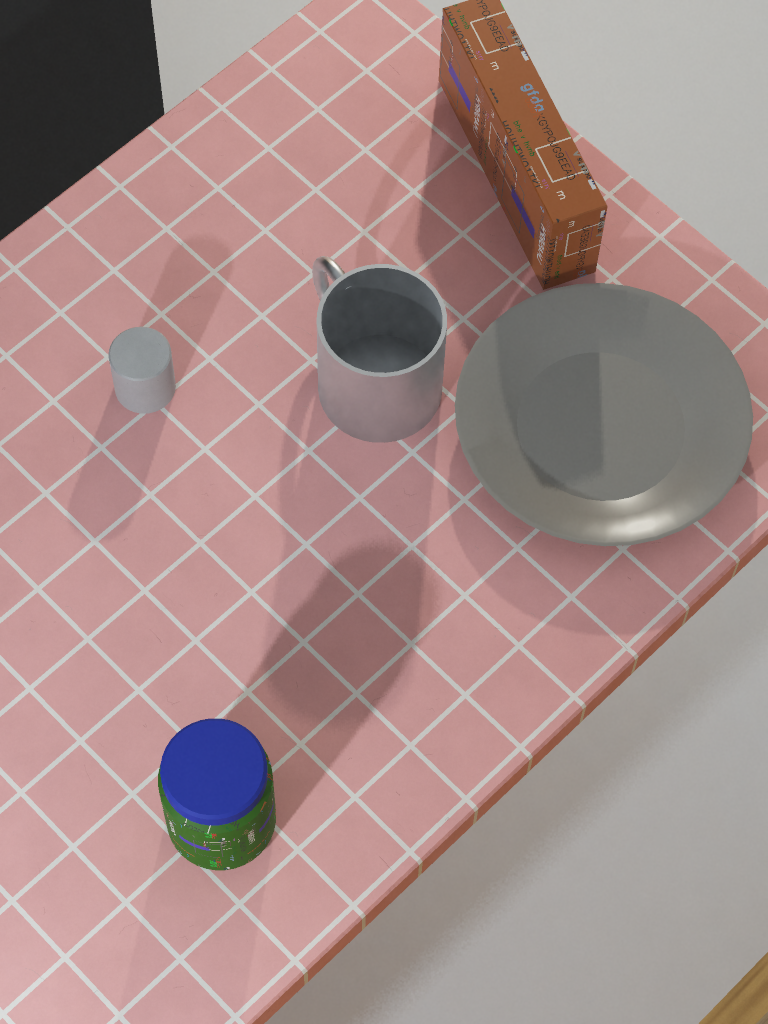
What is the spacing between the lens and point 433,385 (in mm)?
1519

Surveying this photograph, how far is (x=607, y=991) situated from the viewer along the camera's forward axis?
6.748ft

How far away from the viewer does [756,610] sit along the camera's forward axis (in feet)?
7.283

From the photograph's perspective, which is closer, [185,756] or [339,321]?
[185,756]

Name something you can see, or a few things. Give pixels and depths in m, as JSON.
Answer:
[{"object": "mug", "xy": [378, 339], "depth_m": 1.584}, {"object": "box", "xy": [521, 141], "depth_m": 1.559}]

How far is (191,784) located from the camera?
1.343m

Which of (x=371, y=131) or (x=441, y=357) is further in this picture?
(x=371, y=131)

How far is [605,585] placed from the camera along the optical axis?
4.956 feet

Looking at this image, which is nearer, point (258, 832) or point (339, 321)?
point (258, 832)

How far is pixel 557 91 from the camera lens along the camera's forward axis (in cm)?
248.1

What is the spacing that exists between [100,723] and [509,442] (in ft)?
1.084

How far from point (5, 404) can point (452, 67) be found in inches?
15.58

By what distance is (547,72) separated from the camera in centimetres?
249.2

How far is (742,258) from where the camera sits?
2.393 meters

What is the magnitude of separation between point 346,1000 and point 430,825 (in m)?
0.660

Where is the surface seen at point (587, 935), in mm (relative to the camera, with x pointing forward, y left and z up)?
(2079, -183, -381)

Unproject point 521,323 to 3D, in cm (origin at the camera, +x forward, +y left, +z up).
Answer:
(157.3, -9.4, 12.8)

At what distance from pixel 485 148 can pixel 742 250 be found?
0.828 metres
